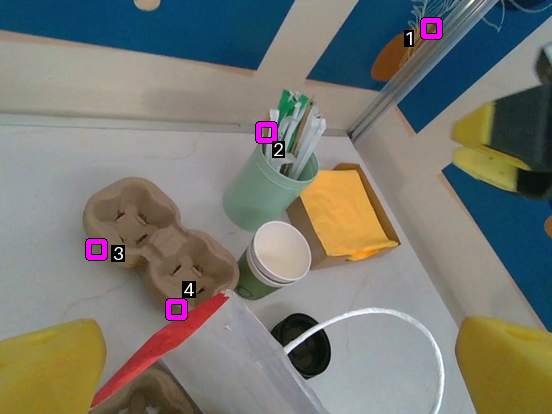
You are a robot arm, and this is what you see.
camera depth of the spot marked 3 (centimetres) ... 48
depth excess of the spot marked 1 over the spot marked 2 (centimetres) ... 24
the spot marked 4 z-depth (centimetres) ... 42
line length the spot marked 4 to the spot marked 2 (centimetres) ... 28
